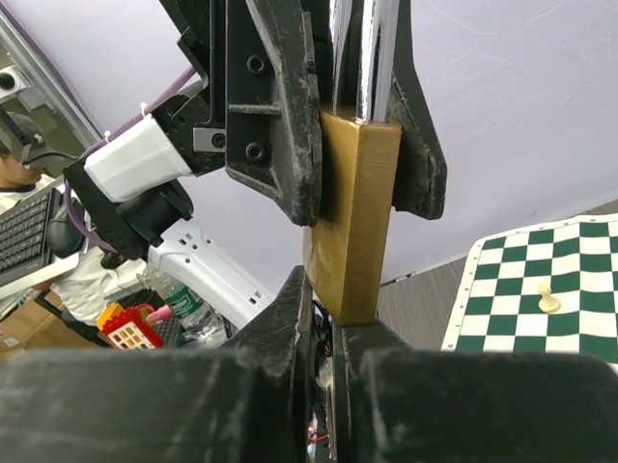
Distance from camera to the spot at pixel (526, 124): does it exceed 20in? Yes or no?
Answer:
yes
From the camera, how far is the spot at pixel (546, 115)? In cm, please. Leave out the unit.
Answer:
64.4
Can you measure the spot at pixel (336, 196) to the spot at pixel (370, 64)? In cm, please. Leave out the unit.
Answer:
2.8
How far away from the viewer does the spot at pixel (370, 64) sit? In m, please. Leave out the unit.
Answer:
0.083
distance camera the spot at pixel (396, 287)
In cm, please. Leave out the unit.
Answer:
72.3
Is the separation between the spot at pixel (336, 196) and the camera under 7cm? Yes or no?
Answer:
no
